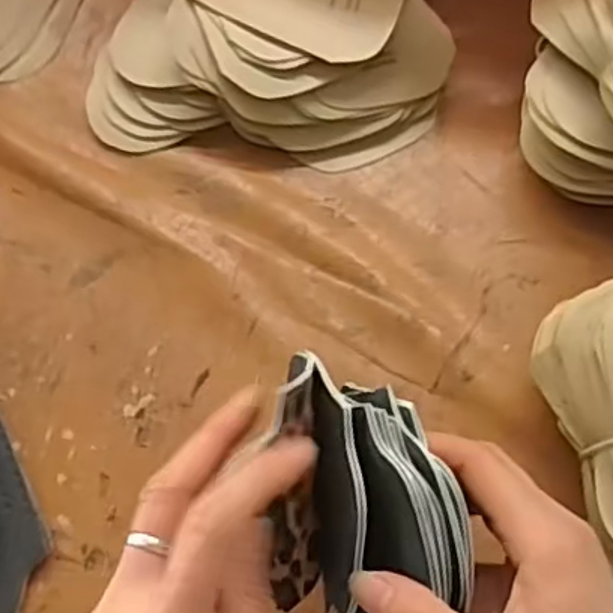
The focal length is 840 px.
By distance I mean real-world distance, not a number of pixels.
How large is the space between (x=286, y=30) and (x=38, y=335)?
0.210 m

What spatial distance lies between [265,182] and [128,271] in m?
0.089

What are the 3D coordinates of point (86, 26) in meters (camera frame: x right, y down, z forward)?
(-0.132, -0.170, 0.526)

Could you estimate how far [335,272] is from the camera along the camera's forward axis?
450mm

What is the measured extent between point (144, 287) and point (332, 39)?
169mm

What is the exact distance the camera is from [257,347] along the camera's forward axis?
439 mm

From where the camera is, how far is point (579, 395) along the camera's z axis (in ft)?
1.205

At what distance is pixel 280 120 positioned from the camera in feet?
1.533

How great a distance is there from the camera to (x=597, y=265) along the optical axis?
1.469 ft

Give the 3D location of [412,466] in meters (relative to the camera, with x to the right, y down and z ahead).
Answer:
(0.039, 0.058, 0.298)

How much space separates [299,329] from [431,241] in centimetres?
8.9

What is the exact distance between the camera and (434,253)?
457 mm

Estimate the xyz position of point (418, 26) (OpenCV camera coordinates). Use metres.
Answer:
(0.064, -0.158, 0.473)

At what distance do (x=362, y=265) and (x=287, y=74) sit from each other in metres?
0.112

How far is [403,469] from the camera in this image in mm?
298

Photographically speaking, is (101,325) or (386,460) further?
(101,325)

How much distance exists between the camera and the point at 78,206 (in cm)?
47.1

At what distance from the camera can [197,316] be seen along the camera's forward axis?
17.59 inches

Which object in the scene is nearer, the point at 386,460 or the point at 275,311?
the point at 386,460

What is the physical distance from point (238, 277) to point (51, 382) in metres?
0.108
